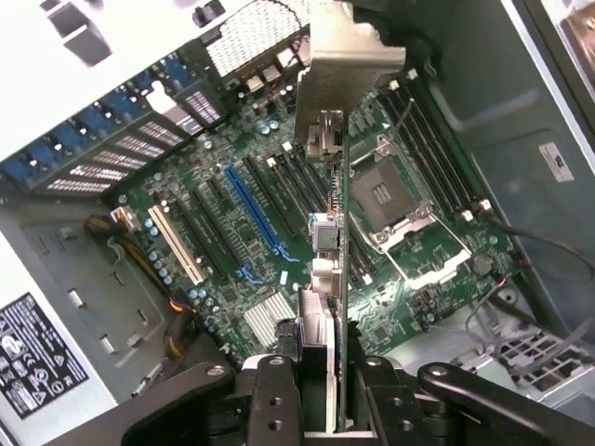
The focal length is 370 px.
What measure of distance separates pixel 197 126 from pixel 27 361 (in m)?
0.22

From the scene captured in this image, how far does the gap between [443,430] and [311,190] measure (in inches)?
10.98

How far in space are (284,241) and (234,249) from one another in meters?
0.05

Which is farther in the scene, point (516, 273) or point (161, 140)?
point (516, 273)

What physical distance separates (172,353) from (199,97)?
20.7cm

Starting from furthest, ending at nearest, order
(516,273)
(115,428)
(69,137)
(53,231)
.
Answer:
(516,273), (53,231), (69,137), (115,428)

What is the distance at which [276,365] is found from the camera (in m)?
0.11

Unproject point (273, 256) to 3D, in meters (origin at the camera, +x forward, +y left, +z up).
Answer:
(0.366, 0.023, -0.029)

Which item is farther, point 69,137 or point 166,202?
point 166,202

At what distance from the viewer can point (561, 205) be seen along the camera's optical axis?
0.910ft

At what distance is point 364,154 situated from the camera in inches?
14.04

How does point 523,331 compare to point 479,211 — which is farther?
point 523,331

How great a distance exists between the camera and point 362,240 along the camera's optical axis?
36.6cm

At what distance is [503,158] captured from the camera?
31.3 centimetres

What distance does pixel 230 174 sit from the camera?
0.35m

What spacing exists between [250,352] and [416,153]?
25.8cm

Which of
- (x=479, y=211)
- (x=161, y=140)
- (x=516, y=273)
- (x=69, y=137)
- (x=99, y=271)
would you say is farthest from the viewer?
(x=516, y=273)

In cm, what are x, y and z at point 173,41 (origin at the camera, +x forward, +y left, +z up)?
(20.6, 7.0, 10.6)

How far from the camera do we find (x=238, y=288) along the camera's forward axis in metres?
0.37

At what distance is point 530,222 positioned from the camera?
328 mm

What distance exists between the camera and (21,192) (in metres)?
0.25

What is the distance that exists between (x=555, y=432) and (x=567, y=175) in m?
0.24

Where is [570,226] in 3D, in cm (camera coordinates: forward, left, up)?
(28.0, -21.2, 0.1)
